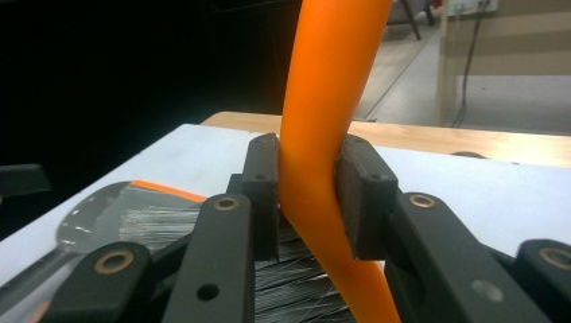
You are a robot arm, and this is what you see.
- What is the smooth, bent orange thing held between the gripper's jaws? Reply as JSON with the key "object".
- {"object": "handle"}
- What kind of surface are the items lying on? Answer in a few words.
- A white tabletop with a wooden edge
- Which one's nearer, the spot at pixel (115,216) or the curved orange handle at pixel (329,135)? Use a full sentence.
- Of the spot at pixel (115,216) and the curved orange handle at pixel (329,135), the camera is closer to the curved orange handle.
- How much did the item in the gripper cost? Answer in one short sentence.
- The photo doesn't show what it cost, so I can't tell.
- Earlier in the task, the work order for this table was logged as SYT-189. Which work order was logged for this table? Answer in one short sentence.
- The work order logged was SYT-189.
